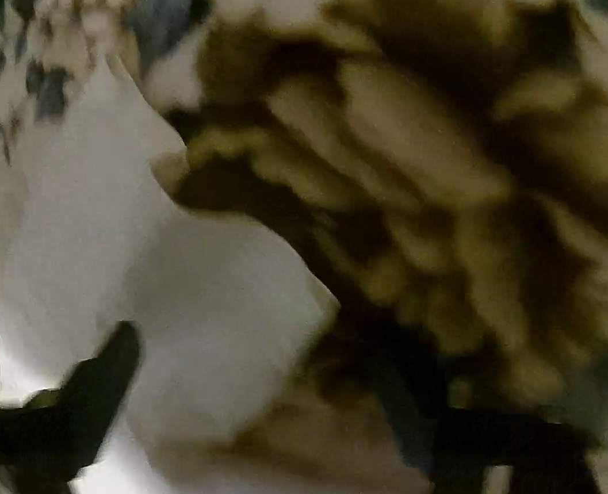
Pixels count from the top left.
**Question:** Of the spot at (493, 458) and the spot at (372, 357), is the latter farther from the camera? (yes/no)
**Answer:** Yes

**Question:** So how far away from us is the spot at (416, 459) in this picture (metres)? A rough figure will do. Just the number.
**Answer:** 0.06

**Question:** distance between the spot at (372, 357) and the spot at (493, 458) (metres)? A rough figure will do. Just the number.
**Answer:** 0.04

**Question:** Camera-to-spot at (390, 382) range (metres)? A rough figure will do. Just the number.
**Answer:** 0.07

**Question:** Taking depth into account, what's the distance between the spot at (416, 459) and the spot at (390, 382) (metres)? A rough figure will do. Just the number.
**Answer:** 0.02

